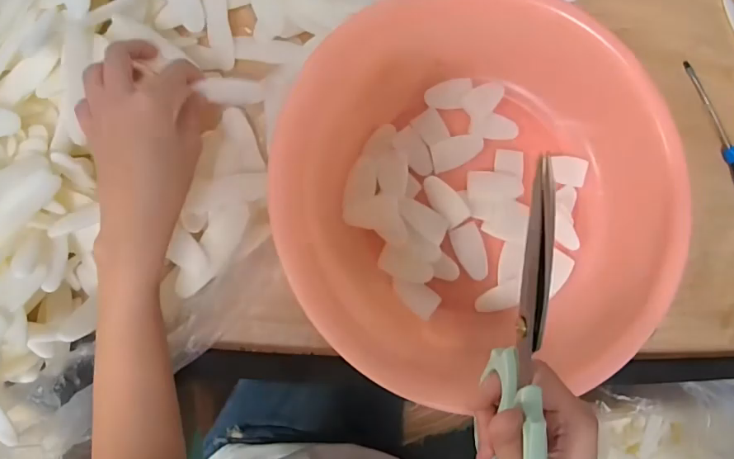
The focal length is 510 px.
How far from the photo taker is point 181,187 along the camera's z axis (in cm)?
29.7

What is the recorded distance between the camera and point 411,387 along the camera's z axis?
1.072 feet

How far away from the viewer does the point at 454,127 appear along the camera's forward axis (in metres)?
0.423

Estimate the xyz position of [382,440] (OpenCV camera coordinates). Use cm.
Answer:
(1.5, 19.9, 45.4)

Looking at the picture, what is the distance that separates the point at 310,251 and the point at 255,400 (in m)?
0.236

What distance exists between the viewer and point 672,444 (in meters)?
0.732

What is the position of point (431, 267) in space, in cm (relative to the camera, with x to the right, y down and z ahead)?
(5.0, 2.9, 39.8)

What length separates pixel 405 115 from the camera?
16.48 inches

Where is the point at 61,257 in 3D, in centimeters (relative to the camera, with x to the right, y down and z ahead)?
(-22.5, 1.6, 32.7)

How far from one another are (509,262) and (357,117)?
17.1 centimetres

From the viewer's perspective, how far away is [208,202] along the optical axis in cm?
37.3

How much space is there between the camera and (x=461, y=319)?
1.345 ft

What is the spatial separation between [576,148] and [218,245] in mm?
306

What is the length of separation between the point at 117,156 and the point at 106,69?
63 mm

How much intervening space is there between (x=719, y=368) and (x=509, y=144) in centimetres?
31.9

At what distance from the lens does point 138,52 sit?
0.314 meters

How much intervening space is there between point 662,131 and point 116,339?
413mm

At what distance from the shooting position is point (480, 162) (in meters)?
0.420
